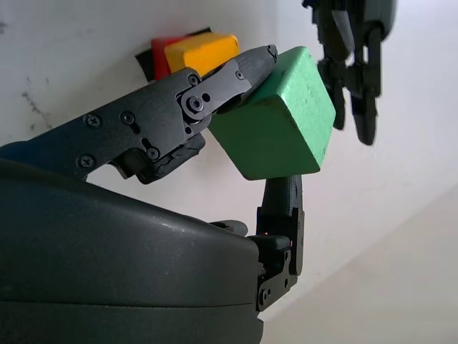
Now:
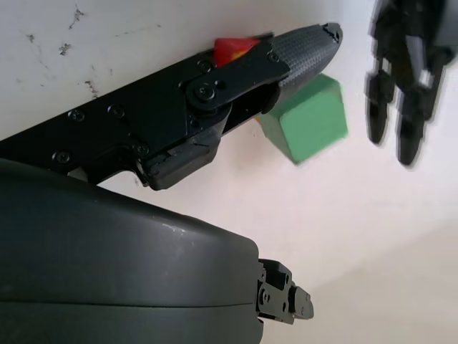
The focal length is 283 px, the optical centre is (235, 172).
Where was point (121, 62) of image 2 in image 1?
[57, 71]
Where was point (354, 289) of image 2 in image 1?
[350, 284]
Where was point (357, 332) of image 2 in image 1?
[361, 328]
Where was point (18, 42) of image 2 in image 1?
out of view
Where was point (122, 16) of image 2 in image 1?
[49, 24]
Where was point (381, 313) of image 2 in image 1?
[382, 305]
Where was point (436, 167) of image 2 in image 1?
[402, 146]
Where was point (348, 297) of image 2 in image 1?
[345, 294]
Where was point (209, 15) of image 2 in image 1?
[140, 16]
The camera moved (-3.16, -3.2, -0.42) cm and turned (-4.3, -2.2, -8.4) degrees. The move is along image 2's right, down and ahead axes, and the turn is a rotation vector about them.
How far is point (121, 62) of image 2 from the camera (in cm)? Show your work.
In image 1: (57, 71)
Lens distortion: small
Corrected for the turn = (57, 71) rotated by (4.3, 2.2, 8.4) degrees = (84, 24)
Disparity in y = 24 - 62 = -38 px
Pixels from centre = 24 - 172 = -148 px
Depth = (focal length · move down - pixels from centre · move ahead) / disparity = (283 · (-3.2) - (-148) · (-0.42)) / (-38) = (-905.6 - 62.16) / (-38) = -967.76 / (-38) = 25.5 cm
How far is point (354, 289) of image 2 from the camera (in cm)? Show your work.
In image 1: (350, 284)
Lens distortion: small
Corrected for the turn = (350, 284) rotated by (4.3, 2.2, 8.4) degrees = (343, 278)
Disparity in x = 343 - 354 = -11 px
Pixels from centre = 343 - 235 = 108 px
Depth = (focal length · move right - pixels from centre · move ahead) / disparity = (283 · (-3.16) - 108 · (-0.42)) / (-11) = (-894.28 - (-45.36)) / (-11) = -848.92 / (-11) = 77.2 cm
